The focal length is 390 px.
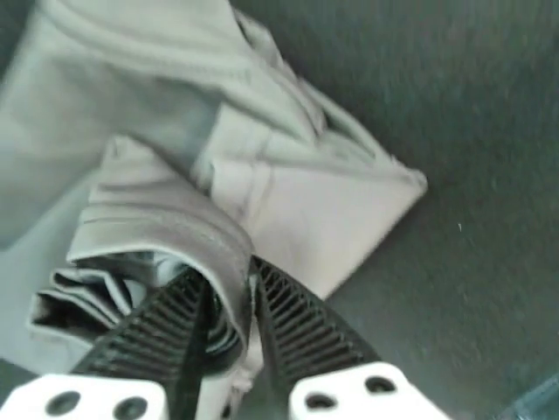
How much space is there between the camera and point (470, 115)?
0.17 meters

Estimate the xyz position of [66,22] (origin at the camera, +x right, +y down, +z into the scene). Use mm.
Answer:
(-77, -68, 143)

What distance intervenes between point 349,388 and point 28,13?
0.18 metres

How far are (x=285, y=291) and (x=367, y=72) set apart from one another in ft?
0.33

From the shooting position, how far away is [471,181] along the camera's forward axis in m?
0.18

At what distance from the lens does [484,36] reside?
15.6 cm

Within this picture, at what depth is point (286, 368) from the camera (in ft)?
0.28

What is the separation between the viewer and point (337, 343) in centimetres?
9.2

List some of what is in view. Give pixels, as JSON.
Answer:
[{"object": "grey shirt", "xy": [288, 202]}]

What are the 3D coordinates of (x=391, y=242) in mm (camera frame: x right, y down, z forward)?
(54, 16, 189)

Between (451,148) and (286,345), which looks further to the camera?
(451,148)

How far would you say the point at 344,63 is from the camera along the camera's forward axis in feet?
0.53

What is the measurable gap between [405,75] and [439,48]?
0.02 meters

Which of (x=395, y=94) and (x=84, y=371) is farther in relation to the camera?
(x=395, y=94)

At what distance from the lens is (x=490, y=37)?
6.16 inches

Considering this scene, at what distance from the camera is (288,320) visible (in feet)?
0.33

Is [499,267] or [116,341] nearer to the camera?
[116,341]

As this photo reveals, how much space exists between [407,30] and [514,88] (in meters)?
0.05
